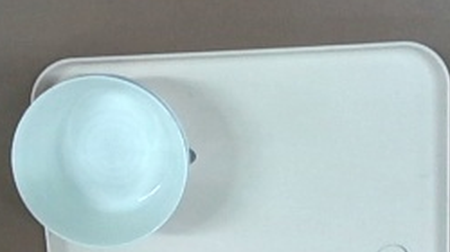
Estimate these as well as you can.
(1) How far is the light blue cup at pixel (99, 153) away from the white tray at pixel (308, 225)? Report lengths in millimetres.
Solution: 166 millimetres
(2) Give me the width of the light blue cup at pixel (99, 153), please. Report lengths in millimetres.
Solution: 119 millimetres
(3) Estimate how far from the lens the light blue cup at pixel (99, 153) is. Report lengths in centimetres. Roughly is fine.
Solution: 51 centimetres
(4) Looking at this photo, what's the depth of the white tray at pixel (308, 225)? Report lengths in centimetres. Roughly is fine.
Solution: 53 centimetres
